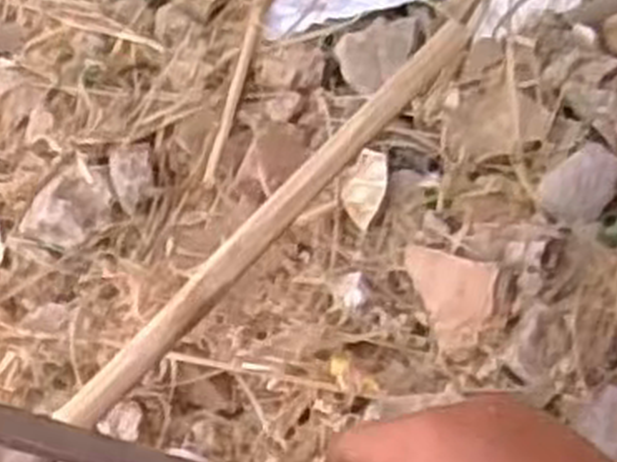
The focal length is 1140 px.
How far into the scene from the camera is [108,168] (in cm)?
98.6

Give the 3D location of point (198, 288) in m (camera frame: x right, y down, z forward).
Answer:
(-0.042, 0.022, 0.435)

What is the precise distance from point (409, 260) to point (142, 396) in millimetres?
237

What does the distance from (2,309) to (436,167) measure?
1.261 feet

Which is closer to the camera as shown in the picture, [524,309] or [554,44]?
[524,309]

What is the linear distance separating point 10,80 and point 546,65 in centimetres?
49.5

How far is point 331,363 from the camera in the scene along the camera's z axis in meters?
0.863

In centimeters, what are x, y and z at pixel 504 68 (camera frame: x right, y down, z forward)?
(17.4, -14.4, 103.3)

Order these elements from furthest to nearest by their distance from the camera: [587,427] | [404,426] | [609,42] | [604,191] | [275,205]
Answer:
1. [609,42]
2. [604,191]
3. [587,427]
4. [275,205]
5. [404,426]

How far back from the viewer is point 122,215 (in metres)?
0.956

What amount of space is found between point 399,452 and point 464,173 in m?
0.611

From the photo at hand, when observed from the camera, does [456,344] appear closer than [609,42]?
Yes

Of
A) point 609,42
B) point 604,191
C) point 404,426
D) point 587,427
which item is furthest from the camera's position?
point 609,42

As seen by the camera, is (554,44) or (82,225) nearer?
(82,225)

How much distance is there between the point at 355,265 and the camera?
2.987ft

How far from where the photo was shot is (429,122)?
100.4cm

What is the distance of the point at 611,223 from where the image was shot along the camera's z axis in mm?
946

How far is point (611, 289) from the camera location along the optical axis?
0.874 metres

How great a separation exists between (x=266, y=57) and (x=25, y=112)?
22.9 cm

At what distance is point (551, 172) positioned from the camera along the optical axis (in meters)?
0.965

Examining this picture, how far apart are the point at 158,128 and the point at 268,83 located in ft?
0.356

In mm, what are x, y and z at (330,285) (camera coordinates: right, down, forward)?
(17, 43, 907)

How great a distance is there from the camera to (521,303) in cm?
87.6
